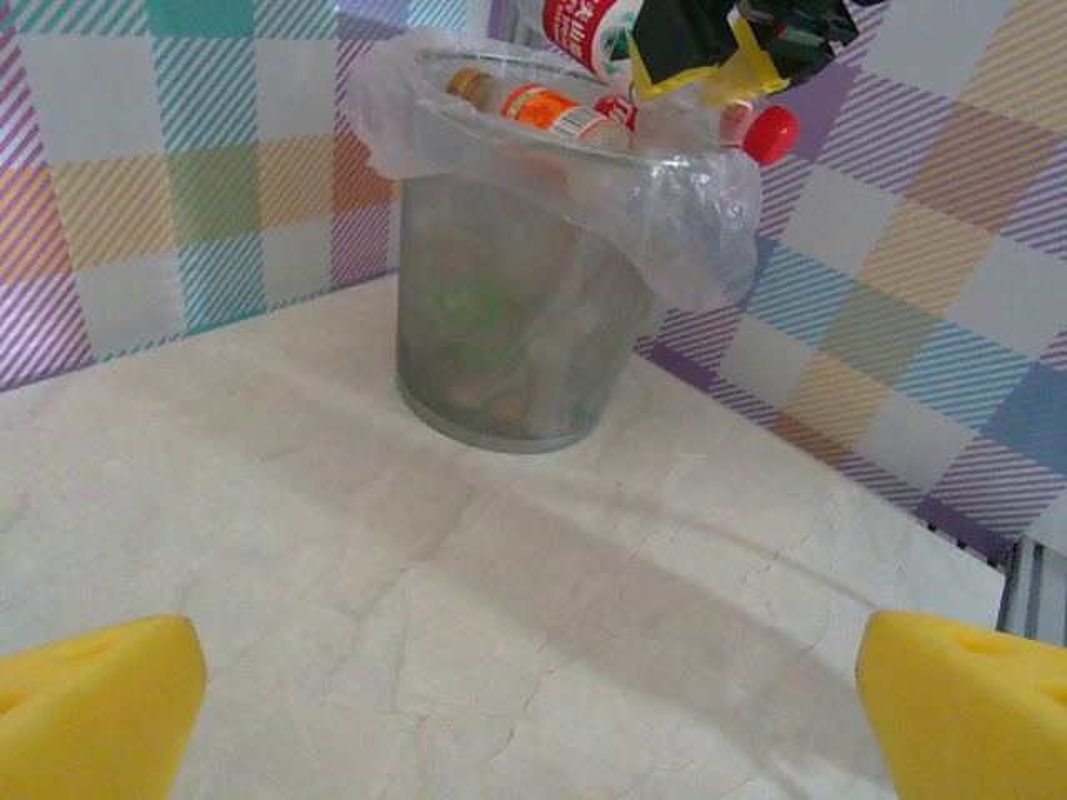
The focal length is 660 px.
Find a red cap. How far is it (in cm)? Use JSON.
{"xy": [771, 132], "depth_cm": 39.1}
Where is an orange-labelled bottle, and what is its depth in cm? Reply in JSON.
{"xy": [542, 109], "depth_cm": 44.1}
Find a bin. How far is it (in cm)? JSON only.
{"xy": [502, 334], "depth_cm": 51.4}
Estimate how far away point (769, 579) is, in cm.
53.5
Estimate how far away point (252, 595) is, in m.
0.424
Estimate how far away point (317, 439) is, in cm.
55.2
